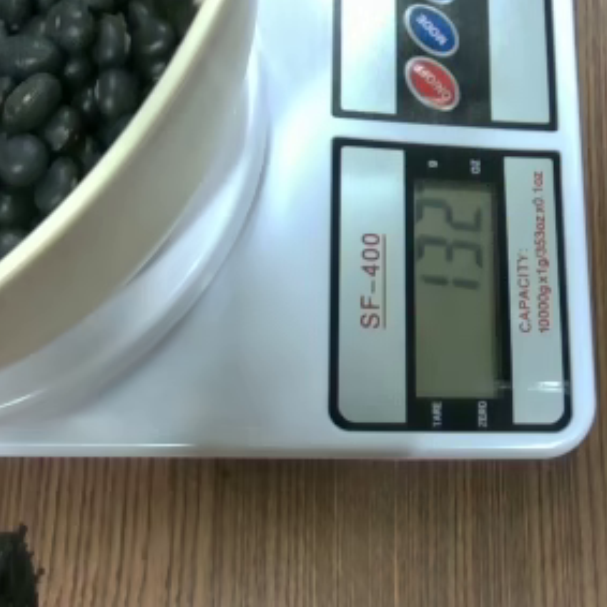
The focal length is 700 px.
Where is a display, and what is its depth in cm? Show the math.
Position in the image: (451, 206)
Endpoints: (453, 182), (457, 397)
Size in pixels = sqrt((457 - 453)^2 + (397 - 182)^2) = 215 px
True size ≈ 5.1 cm
Depth = focal length * true size / size in pixels = 700 * 5.1 / 215 = 16.6 cm
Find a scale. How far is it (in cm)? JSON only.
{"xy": [352, 318], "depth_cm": 15.6}
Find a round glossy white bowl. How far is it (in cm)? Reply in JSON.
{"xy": [22, 297], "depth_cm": 7.8}
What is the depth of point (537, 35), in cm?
17.5
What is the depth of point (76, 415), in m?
0.149
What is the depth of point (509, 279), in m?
0.163
